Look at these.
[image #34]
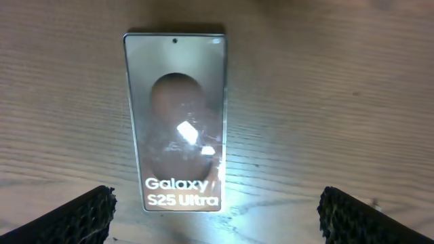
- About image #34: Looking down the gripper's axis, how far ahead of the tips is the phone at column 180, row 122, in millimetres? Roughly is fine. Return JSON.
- {"answer_mm": 93}
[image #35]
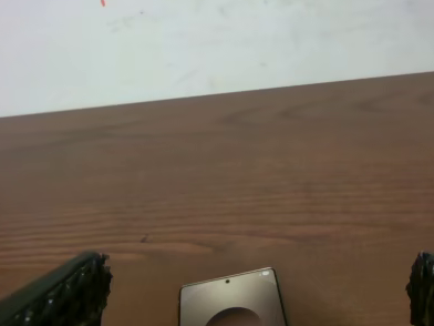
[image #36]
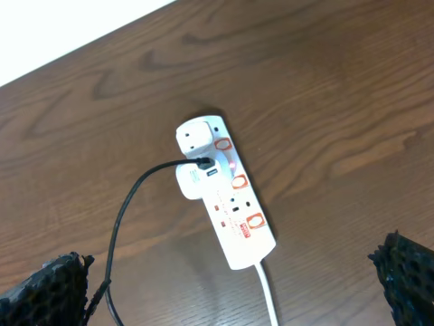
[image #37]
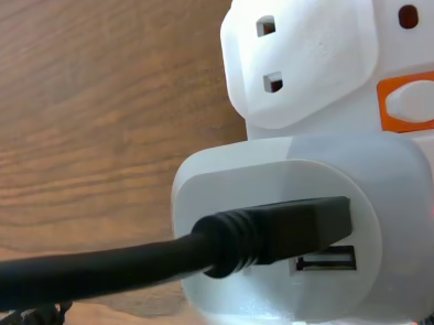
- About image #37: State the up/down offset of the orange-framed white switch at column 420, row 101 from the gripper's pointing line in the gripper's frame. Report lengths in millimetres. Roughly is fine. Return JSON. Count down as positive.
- {"down_mm": -52}
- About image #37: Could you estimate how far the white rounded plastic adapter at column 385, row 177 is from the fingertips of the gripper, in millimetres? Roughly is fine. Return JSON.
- {"answer_mm": 53}
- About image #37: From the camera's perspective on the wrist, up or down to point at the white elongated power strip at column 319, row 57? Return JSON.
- {"answer": "up"}
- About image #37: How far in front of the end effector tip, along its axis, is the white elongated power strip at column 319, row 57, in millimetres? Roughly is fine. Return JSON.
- {"answer_mm": 40}
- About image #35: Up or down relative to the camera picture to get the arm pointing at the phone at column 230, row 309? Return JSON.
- {"answer": "down"}
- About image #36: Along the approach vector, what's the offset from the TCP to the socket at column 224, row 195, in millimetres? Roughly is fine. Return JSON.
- {"answer_mm": 259}
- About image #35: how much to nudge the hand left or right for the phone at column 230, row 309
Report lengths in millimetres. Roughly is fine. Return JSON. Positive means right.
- {"right_mm": -22}
